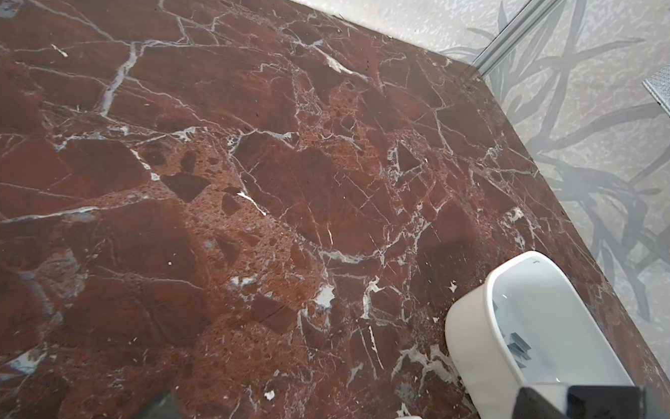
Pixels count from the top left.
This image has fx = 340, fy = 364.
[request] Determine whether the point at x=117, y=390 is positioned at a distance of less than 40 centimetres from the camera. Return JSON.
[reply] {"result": true}
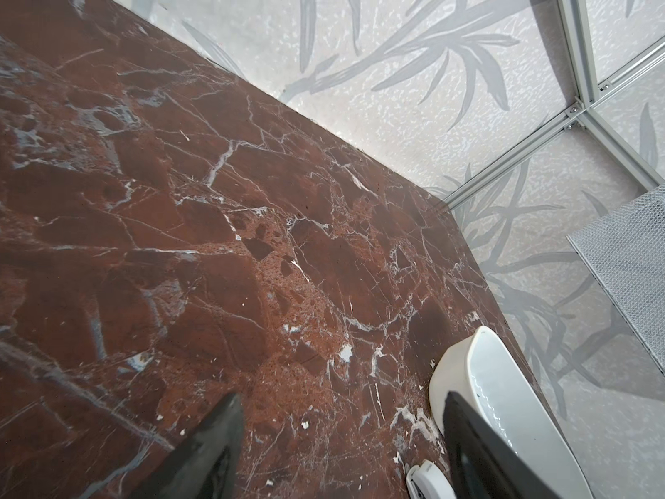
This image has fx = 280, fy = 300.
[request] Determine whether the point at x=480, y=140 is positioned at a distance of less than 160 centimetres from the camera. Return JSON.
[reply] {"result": true}
